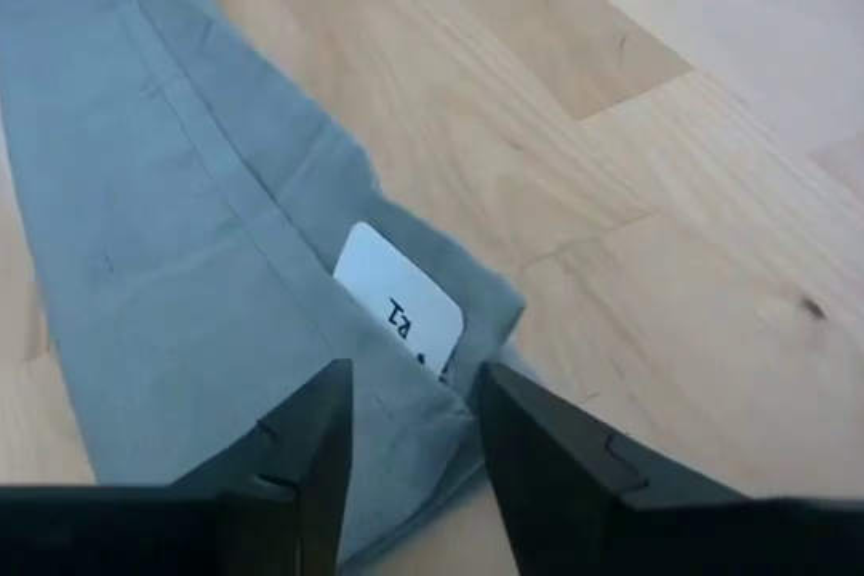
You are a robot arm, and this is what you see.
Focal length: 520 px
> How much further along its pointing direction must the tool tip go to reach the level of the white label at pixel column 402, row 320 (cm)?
4.7
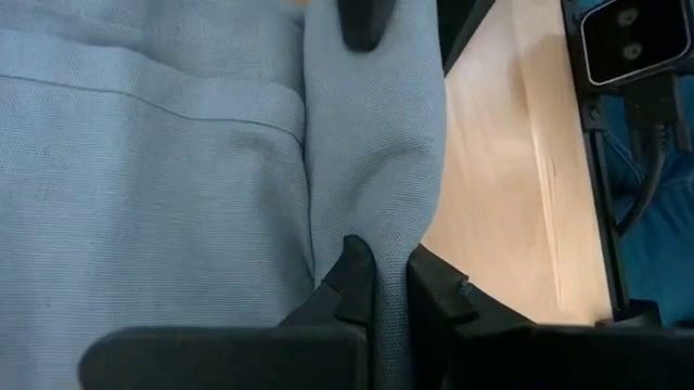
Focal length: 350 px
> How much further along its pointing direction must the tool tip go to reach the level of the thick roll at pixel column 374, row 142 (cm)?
0.8
